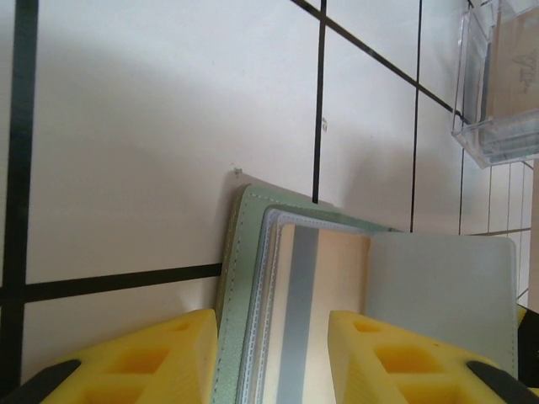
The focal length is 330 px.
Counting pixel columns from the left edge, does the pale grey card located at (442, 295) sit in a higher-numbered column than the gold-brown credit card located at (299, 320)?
Yes

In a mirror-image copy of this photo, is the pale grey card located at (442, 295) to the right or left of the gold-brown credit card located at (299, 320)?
Left

